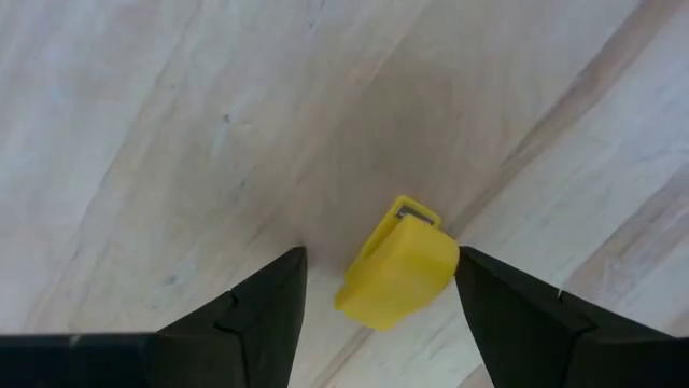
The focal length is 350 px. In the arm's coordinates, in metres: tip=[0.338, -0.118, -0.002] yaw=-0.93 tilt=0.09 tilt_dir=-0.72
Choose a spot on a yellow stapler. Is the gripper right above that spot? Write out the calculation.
Yellow stapler: pixel (396, 264)
Where the gripper would land: (379, 258)
Offset right in the image ≈ 0.002 m
Offset up in the image ≈ 0.005 m
Image right, in the arm's axes = (cos(yaw), sin(yaw)) = (cos(-0.93), sin(-0.93)) = (0.598, -0.802)
Image up, in the arm's axes = (-sin(yaw), cos(yaw)) = (0.802, 0.598)
Move = offset right × image right + offset up × image up = 0.002 × (0.598, -0.802) + 0.005 × (0.802, 0.598) = (0.005, 0.001) m
New position = tip + move = (0.338, -0.118) + (0.005, 0.001) = (0.343, -0.117) m
Length of the move = √(0.005² + 0.001²) = 0.005 m
Lined up (within 0.02 m)? 0.005 < 0.02, so yes
